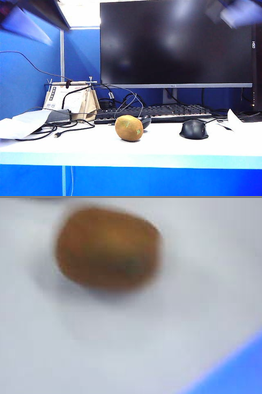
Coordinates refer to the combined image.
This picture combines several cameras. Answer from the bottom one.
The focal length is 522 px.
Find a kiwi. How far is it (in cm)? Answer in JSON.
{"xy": [109, 248], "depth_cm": 30.7}
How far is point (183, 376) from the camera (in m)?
0.326
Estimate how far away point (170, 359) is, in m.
0.331
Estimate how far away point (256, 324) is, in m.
0.348
